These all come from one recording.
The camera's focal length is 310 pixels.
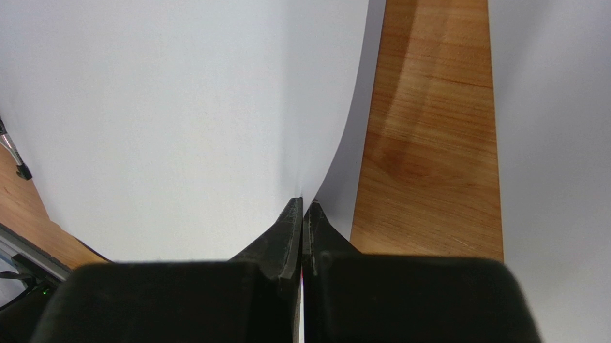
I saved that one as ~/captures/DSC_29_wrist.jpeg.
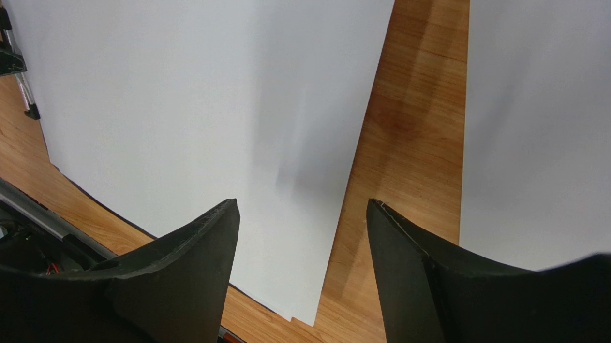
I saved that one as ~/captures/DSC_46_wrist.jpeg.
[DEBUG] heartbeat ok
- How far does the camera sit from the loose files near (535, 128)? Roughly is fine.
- About 133 millimeters.
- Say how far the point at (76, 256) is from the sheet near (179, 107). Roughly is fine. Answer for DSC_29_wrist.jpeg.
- About 299 millimeters.
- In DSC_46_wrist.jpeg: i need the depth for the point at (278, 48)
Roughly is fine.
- About 168 millimeters.
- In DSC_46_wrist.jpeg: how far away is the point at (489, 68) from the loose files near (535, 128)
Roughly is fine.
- About 33 millimeters.
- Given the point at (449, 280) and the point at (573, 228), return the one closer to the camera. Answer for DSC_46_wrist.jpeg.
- The point at (449, 280).
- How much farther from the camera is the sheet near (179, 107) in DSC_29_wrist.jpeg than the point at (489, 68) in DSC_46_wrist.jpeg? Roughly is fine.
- 37 millimeters.
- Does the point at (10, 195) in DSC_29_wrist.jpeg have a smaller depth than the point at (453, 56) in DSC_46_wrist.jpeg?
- No.
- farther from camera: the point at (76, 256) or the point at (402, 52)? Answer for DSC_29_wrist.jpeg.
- The point at (76, 256).
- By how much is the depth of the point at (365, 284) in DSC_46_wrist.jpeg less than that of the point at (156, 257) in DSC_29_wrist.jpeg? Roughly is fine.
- 50 millimeters.
